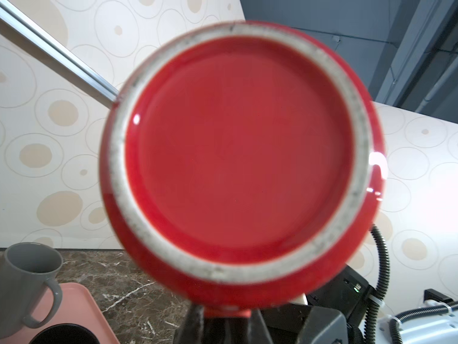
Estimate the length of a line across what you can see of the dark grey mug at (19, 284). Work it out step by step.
True size: about 13.0 cm
Endpoints: (9, 247), (31, 328)
Size in the image = sqrt((31 - 9)^2 + (328 - 247)^2) = 84 px
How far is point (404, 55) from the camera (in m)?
2.08
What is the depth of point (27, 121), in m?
0.43
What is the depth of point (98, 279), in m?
0.55
